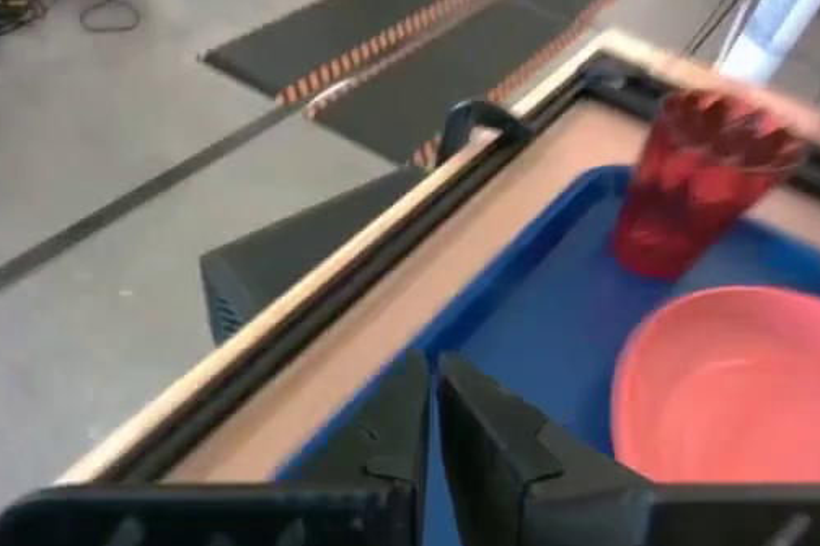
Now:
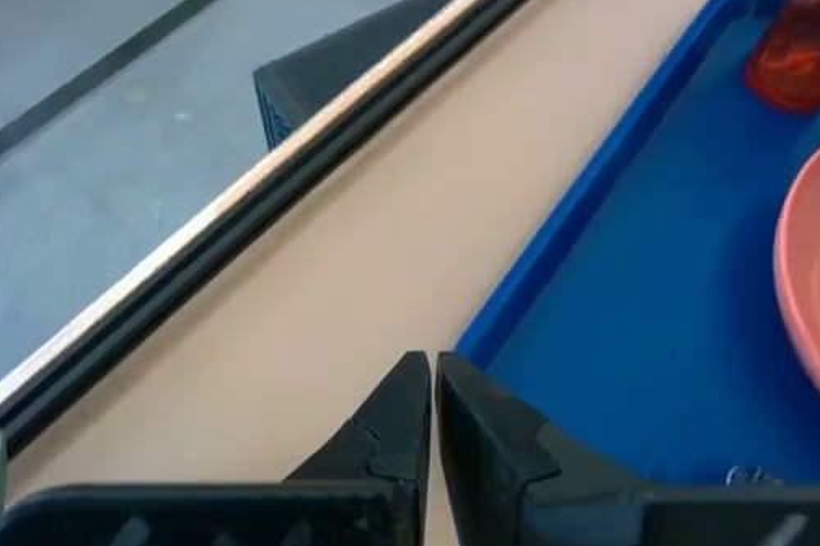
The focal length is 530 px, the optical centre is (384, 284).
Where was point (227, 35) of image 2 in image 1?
[180, 216]
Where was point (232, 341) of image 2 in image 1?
out of view
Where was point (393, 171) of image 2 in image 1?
[339, 368]
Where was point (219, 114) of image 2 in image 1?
[166, 291]
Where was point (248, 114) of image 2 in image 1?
[196, 291]
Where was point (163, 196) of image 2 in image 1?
[98, 375]
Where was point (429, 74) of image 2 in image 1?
[374, 266]
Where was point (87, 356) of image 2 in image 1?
out of view
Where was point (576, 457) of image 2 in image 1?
on the gripper
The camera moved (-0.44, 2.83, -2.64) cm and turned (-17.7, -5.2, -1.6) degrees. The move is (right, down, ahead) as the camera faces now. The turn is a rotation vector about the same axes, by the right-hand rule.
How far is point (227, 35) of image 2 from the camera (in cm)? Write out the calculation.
In image 1: (180, 216)
Lens distortion: small
Without the rotation = (180, 216) rotated by (17.7, 5.2, 1.6) degrees = (222, 36)
Disparity in x = 222 − 227 = -5 px, too small to triangulate
Depth by eye ≈ 177.6 cm
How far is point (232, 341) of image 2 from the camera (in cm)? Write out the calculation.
In image 1: out of view, so can't triangulate
Depth by eye ≈ 35.6 cm
